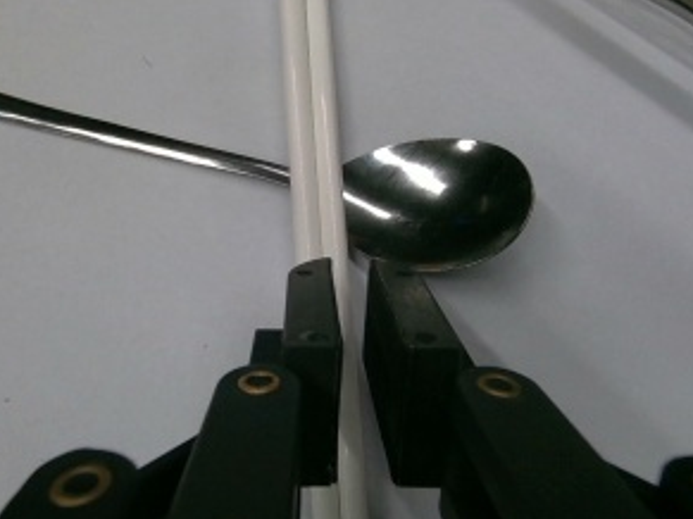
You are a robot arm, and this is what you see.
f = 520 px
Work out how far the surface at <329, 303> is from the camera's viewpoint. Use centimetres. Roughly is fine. 8 centimetres
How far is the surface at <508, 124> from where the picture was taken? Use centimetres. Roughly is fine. 14 centimetres
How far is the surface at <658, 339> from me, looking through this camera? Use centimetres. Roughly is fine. 12 centimetres
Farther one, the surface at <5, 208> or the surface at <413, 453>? the surface at <5, 208>
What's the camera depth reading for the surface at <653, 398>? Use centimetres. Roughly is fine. 11 centimetres
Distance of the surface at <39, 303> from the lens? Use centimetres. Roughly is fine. 12 centimetres
